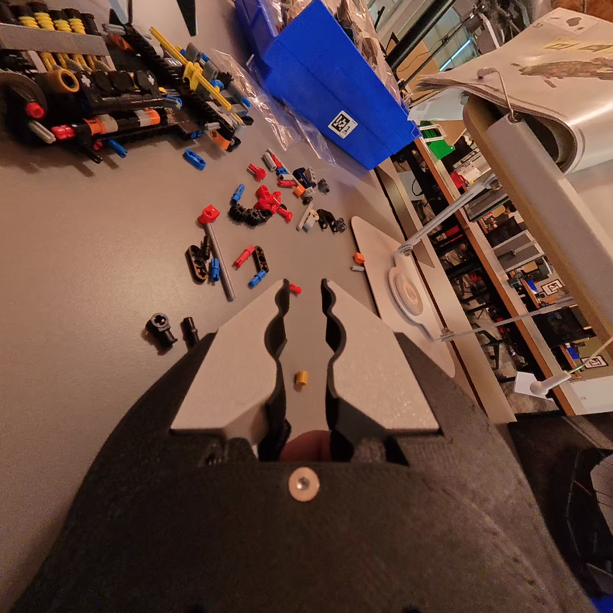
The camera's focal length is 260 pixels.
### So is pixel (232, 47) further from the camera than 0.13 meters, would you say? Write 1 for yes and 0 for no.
1

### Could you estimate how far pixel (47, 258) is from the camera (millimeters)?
The camera is 108 millimeters from pixel (47, 258).

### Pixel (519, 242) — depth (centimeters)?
Around 202.9 centimeters.

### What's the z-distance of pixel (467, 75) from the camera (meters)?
Around 0.293 meters.

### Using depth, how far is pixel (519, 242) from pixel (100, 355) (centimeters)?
Close to 266.1 centimeters.

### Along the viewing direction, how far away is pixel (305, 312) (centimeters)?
20.7 centimeters from the camera.

